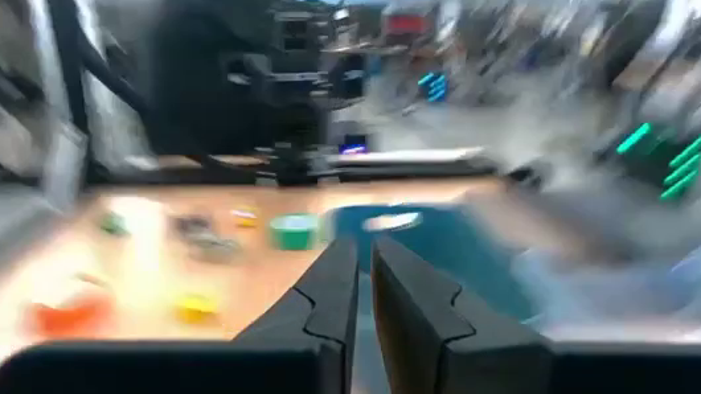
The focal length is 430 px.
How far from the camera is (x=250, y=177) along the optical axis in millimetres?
750

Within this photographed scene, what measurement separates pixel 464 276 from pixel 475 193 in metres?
0.365

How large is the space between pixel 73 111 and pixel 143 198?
0.641 ft

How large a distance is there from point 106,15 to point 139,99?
0.138m

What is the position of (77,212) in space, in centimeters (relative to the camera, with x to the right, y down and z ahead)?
(-38.5, 2.2, 58.3)

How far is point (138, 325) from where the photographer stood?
1.216 ft

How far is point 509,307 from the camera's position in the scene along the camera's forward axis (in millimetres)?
384

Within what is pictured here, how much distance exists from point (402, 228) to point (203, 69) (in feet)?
1.226

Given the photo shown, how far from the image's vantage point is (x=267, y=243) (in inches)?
21.14

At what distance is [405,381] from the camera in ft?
0.267

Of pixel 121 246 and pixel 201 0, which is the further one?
pixel 201 0

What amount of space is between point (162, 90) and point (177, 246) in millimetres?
256

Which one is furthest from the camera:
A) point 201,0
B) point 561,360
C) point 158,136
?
point 158,136

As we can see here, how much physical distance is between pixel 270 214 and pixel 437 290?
22.16 inches

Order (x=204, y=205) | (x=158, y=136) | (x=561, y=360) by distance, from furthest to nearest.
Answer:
1. (x=158, y=136)
2. (x=204, y=205)
3. (x=561, y=360)

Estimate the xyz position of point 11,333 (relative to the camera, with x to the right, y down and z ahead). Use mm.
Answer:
(-285, 115, 346)

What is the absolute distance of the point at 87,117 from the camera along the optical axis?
2.239 feet

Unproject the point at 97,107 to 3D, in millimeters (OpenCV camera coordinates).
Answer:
(-426, -150, 691)

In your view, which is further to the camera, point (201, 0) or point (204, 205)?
point (204, 205)

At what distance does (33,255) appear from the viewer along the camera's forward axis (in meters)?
0.465

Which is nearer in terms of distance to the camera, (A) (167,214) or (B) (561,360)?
(B) (561,360)

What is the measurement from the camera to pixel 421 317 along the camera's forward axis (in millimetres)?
71

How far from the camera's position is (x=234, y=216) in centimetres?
60.8
